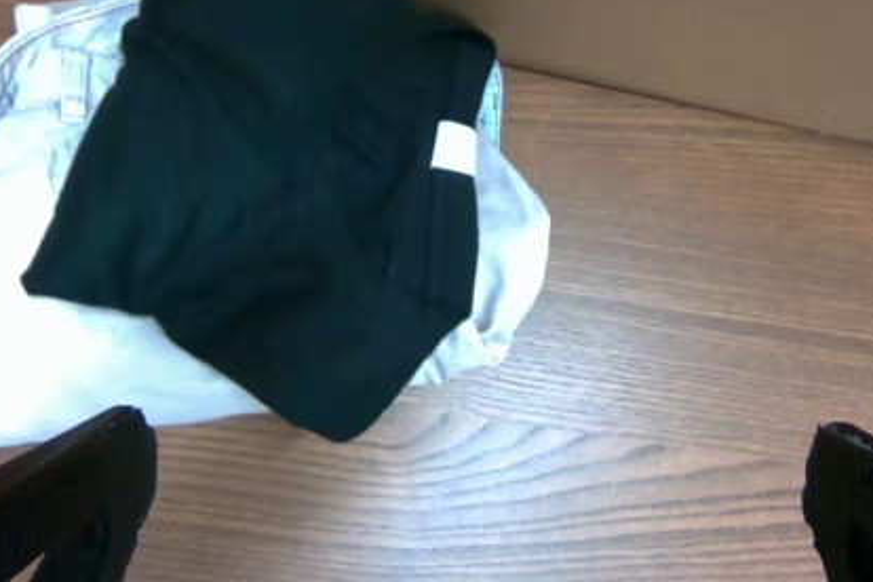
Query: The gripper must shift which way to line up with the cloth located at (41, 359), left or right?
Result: left
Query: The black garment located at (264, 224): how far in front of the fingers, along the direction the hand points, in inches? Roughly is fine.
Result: ~9 in
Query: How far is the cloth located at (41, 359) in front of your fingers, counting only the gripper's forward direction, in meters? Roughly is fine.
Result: ~0.19 m
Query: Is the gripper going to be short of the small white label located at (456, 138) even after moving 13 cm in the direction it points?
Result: yes
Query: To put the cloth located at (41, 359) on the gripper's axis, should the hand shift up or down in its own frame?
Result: down
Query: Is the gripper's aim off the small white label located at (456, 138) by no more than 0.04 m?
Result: no
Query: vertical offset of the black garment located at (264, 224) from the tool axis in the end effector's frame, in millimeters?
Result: 88 mm down
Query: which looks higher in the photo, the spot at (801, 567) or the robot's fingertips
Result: the robot's fingertips
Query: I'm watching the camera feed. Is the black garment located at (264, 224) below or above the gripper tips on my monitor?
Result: above
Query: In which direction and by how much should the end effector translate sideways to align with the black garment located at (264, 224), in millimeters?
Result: 110 mm to the left
